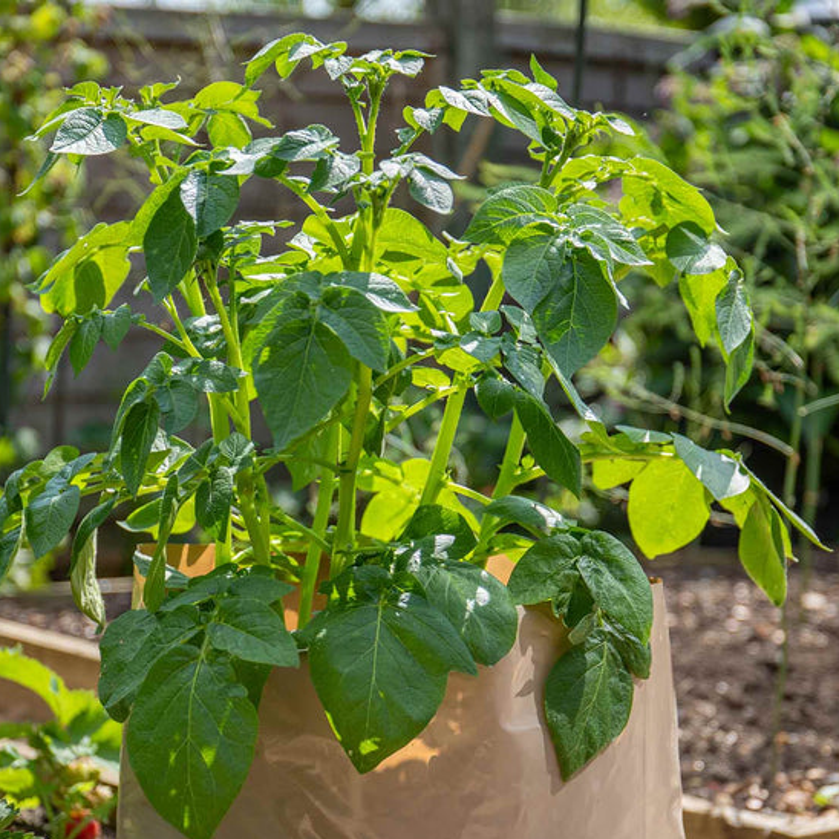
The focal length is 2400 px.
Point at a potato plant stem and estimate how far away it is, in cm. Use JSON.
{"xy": [351, 472], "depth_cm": 141.1}
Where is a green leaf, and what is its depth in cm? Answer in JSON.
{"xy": [192, 740], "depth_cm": 130.9}
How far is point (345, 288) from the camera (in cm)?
131.0
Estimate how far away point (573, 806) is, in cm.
140.0
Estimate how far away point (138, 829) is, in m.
1.446
